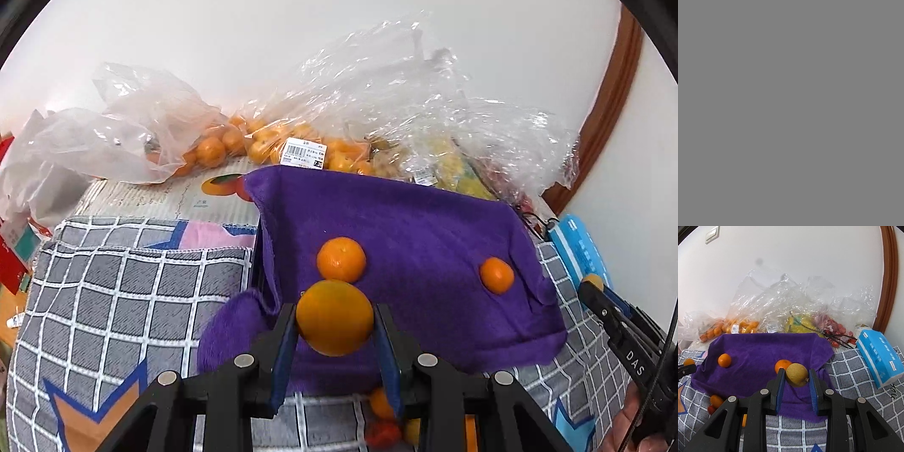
Q1. Can you tell if the checked blanket located at (864, 382) is closer to the camera than the yellowish round fruit located at (797, 374)?
A1. No.

Q2. Check whether the distance from the camera to the blue tissue pack located at (880, 358) exceeds 0.1 meters.
A2. Yes.

Q3. How much further away from here is the point at (881, 328) than the towel located at (760, 351)? (in m)
A3. 0.087

